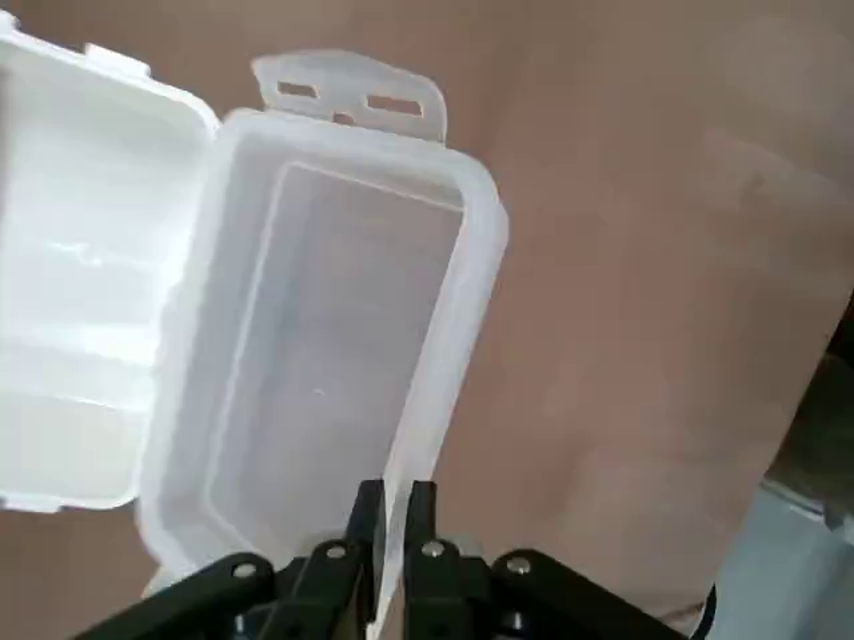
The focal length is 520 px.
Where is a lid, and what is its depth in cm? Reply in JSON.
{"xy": [104, 146], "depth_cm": 31.7}
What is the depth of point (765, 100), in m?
0.416
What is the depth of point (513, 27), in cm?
35.7
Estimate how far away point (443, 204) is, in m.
0.201
